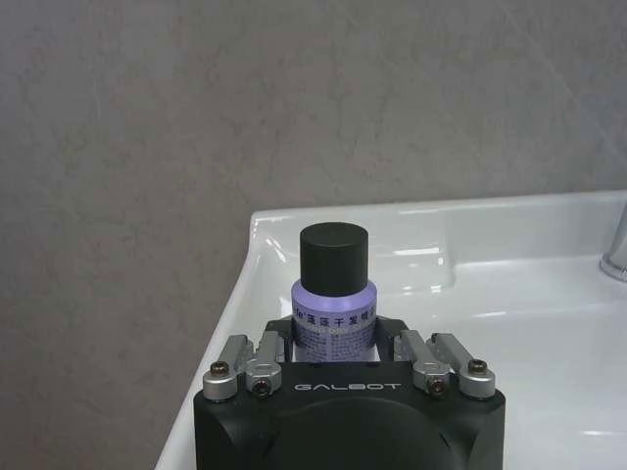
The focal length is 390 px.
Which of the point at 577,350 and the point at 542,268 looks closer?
the point at 577,350

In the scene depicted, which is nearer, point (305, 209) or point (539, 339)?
point (539, 339)

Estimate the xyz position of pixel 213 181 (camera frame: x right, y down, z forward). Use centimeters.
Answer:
(-11.5, -6.7, 43.4)

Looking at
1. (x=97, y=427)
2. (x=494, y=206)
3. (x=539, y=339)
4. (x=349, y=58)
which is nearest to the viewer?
(x=539, y=339)

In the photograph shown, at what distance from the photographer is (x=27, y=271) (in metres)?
0.482

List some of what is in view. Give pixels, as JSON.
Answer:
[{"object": "lavender bottle", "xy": [334, 301]}]

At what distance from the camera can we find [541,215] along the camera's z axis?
1.374ft

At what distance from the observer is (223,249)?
0.466 meters

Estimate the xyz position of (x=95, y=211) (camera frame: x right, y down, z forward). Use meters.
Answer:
(-0.258, -0.035, 0.450)

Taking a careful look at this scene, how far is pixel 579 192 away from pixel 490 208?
11.2 cm

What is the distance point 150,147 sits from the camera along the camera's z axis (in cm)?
42.1

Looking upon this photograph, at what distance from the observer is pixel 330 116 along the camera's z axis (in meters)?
0.405

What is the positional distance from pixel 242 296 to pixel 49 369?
410 millimetres

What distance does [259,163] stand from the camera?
42.6 cm

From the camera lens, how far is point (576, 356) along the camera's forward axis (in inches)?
13.74

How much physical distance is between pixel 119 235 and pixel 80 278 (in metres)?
0.085

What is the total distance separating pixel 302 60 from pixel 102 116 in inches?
8.69

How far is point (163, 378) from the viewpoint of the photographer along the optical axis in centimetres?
54.6
